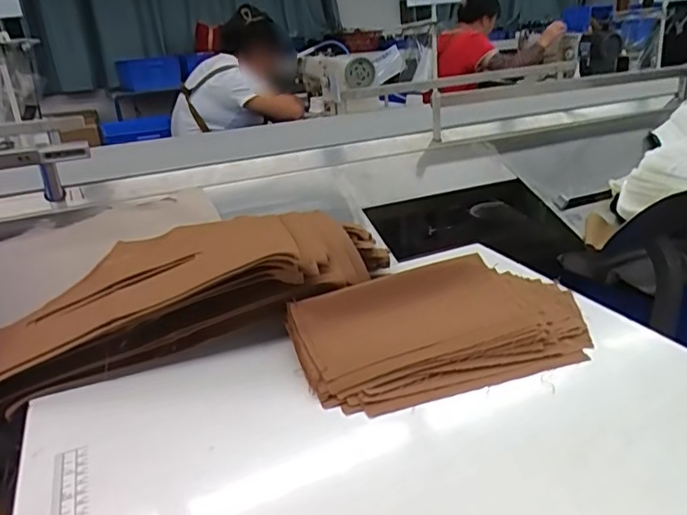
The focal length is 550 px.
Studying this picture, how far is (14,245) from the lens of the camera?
77.5 centimetres

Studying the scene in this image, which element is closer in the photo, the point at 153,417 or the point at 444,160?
the point at 153,417

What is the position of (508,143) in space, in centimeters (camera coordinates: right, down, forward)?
(33.4, -23.0, 111.0)

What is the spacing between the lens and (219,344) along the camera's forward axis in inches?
20.34

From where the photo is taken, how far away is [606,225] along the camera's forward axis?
3.164 feet

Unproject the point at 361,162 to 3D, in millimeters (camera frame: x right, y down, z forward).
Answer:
(35, -178, 1030)

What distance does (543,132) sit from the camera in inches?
46.48

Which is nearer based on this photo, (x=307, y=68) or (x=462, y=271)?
(x=462, y=271)

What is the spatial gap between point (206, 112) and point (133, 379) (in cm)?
172.1

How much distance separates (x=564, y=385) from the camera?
45.0cm

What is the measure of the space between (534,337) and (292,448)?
0.23 meters

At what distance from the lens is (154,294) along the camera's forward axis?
1.703ft

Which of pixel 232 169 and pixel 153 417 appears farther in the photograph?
pixel 232 169

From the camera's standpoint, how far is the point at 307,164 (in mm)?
1040

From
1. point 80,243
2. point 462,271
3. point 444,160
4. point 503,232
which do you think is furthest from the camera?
point 503,232

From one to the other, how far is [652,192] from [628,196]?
0.147 ft

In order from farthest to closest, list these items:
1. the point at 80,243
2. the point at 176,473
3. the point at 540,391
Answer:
1. the point at 80,243
2. the point at 540,391
3. the point at 176,473

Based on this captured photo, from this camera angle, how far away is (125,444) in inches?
16.54

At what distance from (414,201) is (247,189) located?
295 mm

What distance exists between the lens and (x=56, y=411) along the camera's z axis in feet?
1.52

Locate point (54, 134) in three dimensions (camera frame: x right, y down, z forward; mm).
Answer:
(-600, -254, 1139)

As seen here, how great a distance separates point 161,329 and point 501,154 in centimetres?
79.0

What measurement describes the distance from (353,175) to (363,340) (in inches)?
21.86
